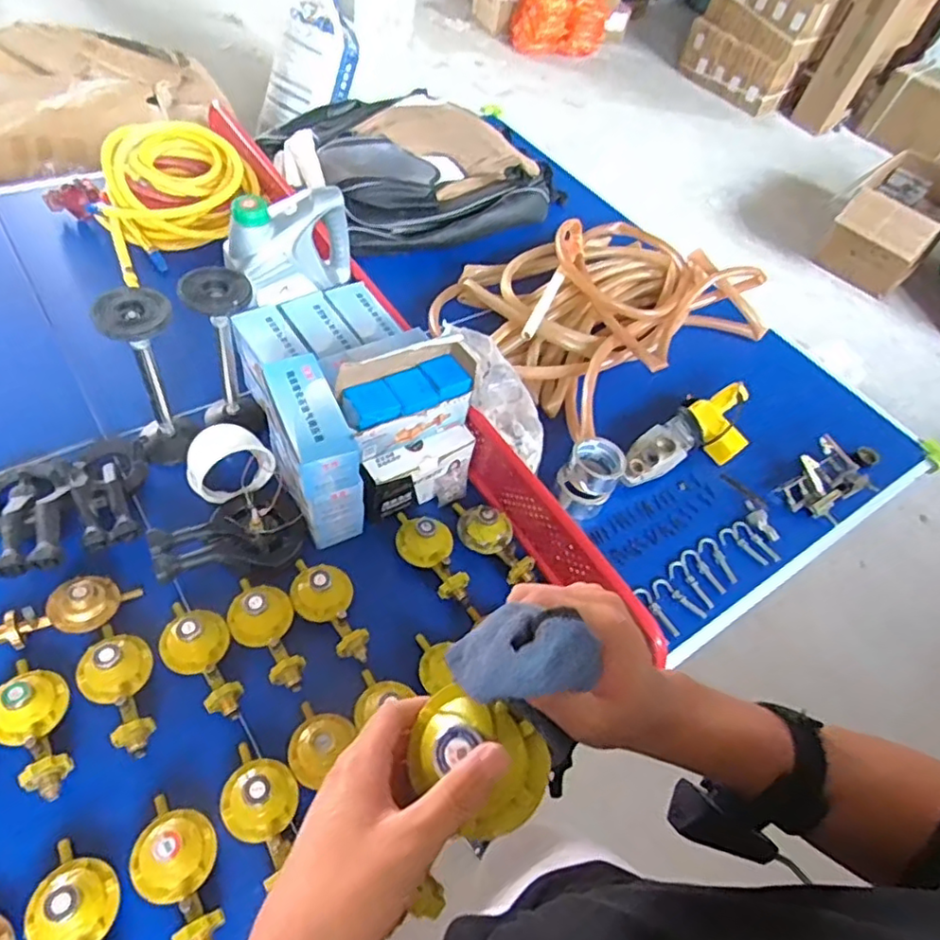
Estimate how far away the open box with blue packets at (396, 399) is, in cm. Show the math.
Endpoints: (340, 409), (475, 361)
Physical size ≈ 20.7 cm
Size in the image = sqrt((475 - 340)^2 + (409 - 361)^2) = 143 px
Focal length ≈ 620 px
Depth = focal length * physical size / size in the image = 620 * 20.7 / 143 = 89.7 cm
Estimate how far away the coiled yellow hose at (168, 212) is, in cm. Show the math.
Endpoints: (136, 124), (136, 286)
Physical size ≈ 34.1 cm
Size in the image = 286 - 124 = 162 px
Depth = focal length * physical size / size in the image = 620 * 34.1 / 162 = 130.5 cm
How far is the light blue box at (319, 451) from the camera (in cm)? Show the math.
Endpoints: (286, 358), (346, 540)
Physical size ≈ 27.3 cm
Size in the image = sqrt((346 - 286)^2 + (540 - 358)^2) = 192 px
Depth = focal length * physical size / size in the image = 620 * 27.3 / 192 = 88.2 cm
